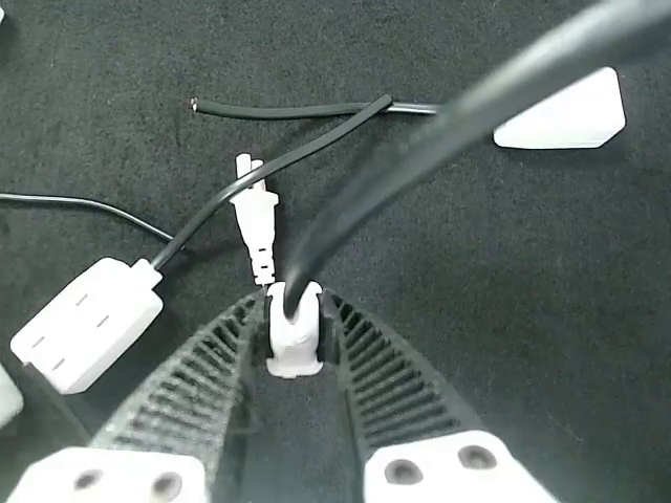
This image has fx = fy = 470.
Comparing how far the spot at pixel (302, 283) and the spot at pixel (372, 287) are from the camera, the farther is the spot at pixel (372, 287).
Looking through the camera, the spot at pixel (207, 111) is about 188 mm away.
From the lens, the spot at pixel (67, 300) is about 181 mm away.
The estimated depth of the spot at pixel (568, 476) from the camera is 177 mm.
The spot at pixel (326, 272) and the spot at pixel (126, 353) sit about 87 mm from each other.
